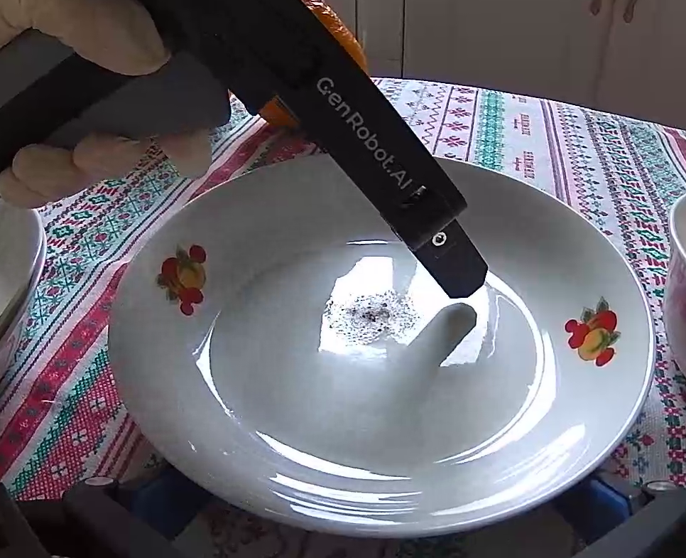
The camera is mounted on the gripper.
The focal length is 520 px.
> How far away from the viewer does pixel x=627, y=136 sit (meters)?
0.361 meters
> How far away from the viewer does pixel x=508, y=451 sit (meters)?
0.137 meters
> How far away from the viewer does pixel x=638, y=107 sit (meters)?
0.883 meters
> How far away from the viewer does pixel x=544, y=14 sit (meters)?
0.828 meters
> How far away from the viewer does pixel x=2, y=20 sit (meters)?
0.123 meters
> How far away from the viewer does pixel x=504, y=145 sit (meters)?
0.336 meters
